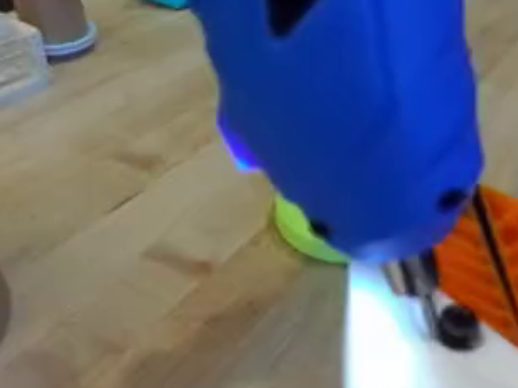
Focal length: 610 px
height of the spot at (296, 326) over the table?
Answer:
approximately 0.0 centimeters
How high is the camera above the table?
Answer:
approximately 28.4 centimeters
